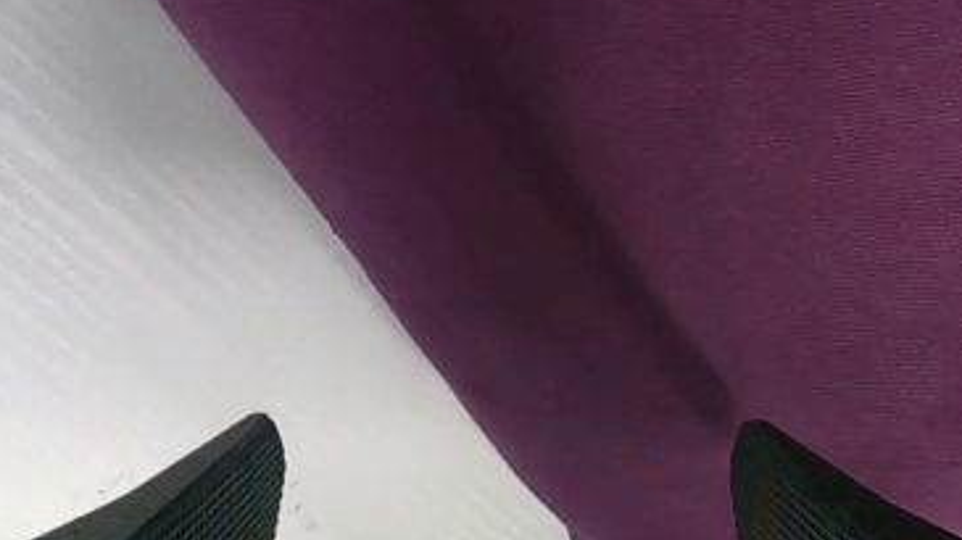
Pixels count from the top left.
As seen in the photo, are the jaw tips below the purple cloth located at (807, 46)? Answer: yes
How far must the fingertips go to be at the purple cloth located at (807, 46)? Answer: 6.8 centimetres
